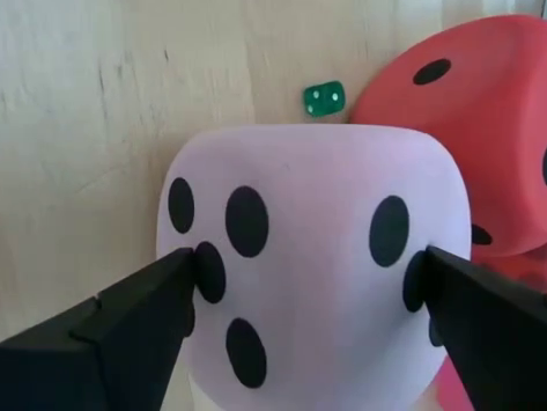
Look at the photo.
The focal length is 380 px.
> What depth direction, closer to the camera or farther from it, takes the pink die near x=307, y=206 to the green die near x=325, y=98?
farther
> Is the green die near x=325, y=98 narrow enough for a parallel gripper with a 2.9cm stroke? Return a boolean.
true
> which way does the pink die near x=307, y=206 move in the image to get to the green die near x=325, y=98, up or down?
up
